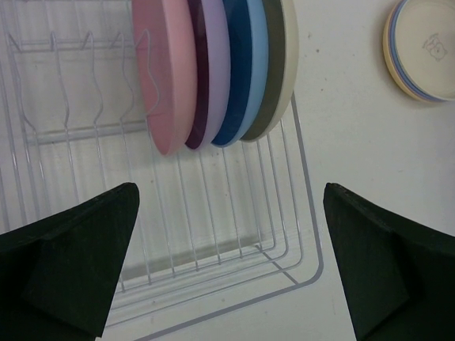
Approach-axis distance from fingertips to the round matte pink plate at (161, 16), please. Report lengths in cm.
The round matte pink plate at (161, 16) is 13.7 centimeters ahead.
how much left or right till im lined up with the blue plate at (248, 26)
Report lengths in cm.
1.1 centimeters right or so.
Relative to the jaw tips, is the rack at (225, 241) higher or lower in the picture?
The rack at (225, 241) is lower in the picture.
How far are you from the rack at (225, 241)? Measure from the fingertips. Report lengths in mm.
294 millimeters, roughly.
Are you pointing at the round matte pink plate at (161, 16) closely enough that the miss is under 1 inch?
Nope
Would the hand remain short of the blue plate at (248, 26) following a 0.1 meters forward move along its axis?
Yep
